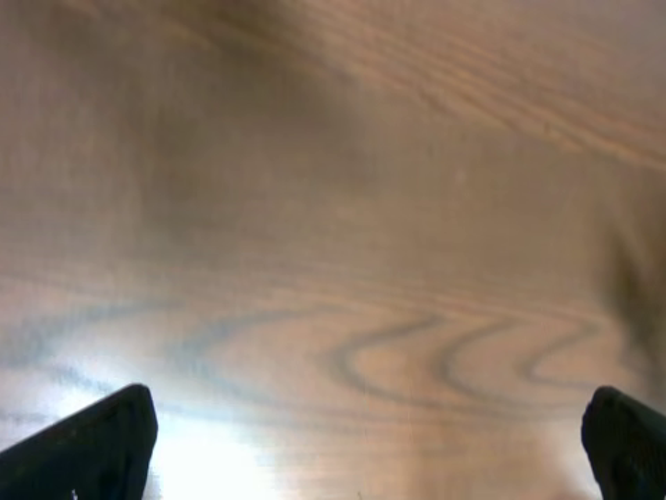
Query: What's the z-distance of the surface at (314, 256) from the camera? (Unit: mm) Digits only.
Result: 348
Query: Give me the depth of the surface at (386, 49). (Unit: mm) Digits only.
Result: 373
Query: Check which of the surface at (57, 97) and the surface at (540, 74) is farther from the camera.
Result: surface at (540, 74)
